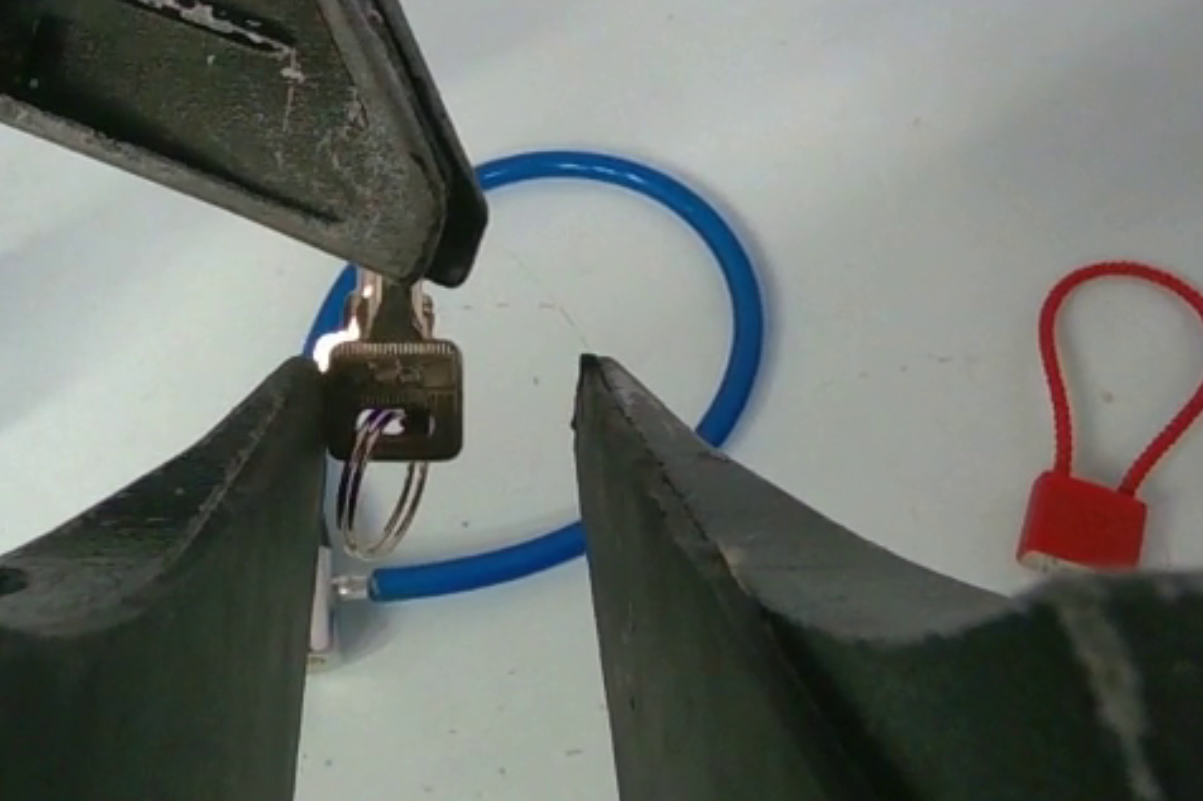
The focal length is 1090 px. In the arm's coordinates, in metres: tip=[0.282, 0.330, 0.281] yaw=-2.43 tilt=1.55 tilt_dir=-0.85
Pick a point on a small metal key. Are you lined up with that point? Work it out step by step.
Small metal key: pixel (395, 365)
Going straight down, the gripper lands at: (449, 379)
Error right in the picture ≈ -0.005 m
Error up in the picture ≈ -0.005 m
Picture right, in the arm's axes = (cos(yaw), sin(yaw)) = (cos(-2.43), sin(-2.43)) = (-0.757, -0.653)
Picture up, in the arm's axes = (-sin(yaw), cos(yaw)) = (0.653, -0.757)
Move = error right × picture right + error up × picture up = -0.005 × (-0.757, -0.653) + (-0.005) × (0.653, -0.757) = (0.001, 0.007) m
New position = tip + move = (0.282, 0.330) + (0.001, 0.007) = (0.283, 0.337) m
Length of the move = √(0.001² + 0.007²) = 0.007 m
Lined up (within 0.02 m)? 0.007 < 0.02, so yes
